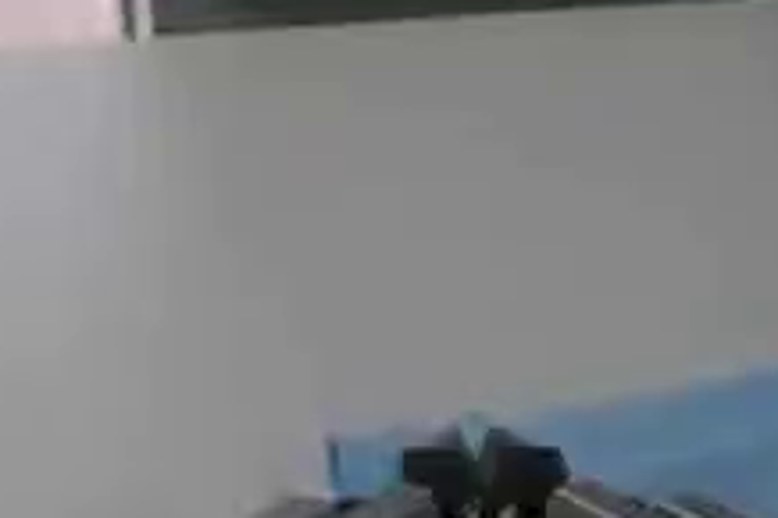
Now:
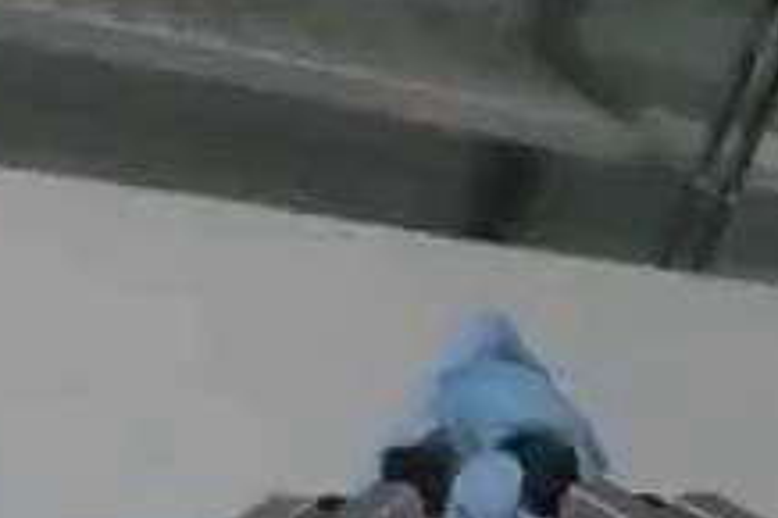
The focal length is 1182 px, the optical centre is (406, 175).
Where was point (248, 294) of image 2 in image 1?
out of view
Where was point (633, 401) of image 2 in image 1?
out of view
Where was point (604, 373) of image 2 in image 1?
out of view
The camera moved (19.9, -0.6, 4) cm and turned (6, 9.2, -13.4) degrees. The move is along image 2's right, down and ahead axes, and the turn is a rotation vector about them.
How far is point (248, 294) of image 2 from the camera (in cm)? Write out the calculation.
Same point in image 1: out of view, so can't triangulate
Depth by eye ≈ 55.3 cm
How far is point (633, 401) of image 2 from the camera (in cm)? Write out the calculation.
Same point in image 1: out of view, so can't triangulate
Depth by eye ≈ 57.6 cm
